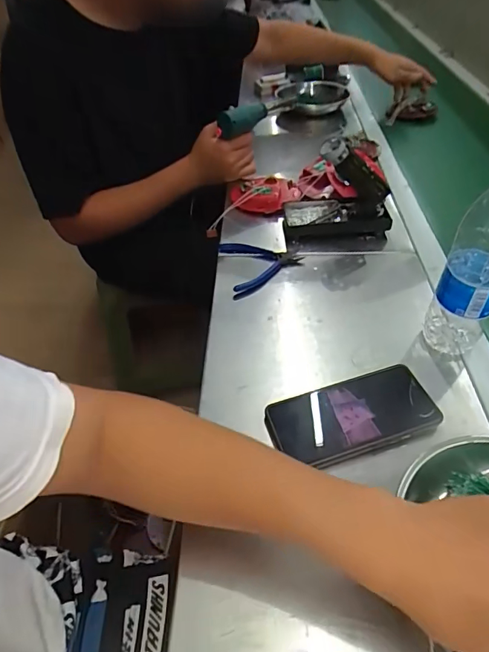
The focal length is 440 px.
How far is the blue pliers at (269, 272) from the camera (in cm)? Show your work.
Edge pixels: (219, 256), (301, 256)
Real size parallel to the image plane ≈ 12.0 cm
Apparent size = 301 − 219 = 82 px
Depth = focal length × real size ÷ apparent size = 440 × 12.0 ÷ 82 = 64.4 cm
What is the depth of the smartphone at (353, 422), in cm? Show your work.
Edge pixels: (272, 445), (429, 395)
Real size parallel to the image plane ≈ 16.6 cm
Apparent size = √((429 − 272)² + (445 − 395)²) = 165 px
Depth = focal length × real size ÷ apparent size = 440 × 16.6 ÷ 165 = 44.3 cm
